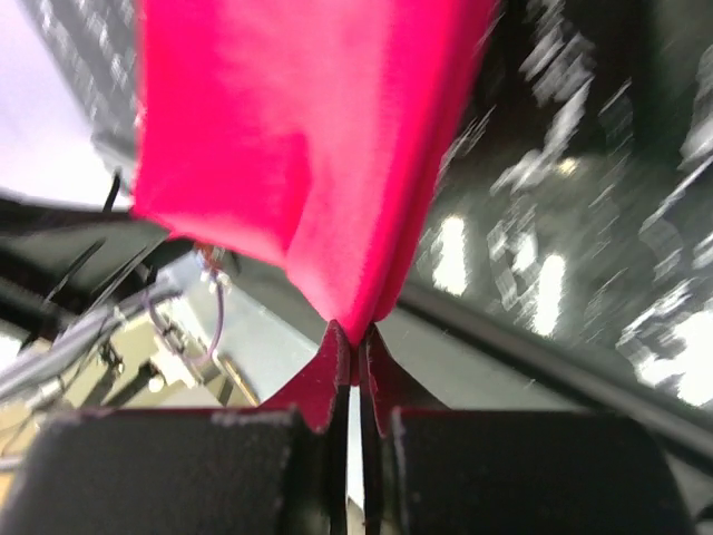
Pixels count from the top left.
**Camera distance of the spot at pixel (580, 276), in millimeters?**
Approximately 173 millimeters.

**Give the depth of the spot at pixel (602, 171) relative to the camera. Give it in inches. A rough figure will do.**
That's 6 inches.

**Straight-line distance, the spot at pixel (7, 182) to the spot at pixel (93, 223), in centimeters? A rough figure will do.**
Just about 53 centimeters.

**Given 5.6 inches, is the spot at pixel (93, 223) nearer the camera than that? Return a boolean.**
false

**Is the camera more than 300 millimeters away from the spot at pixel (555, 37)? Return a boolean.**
false

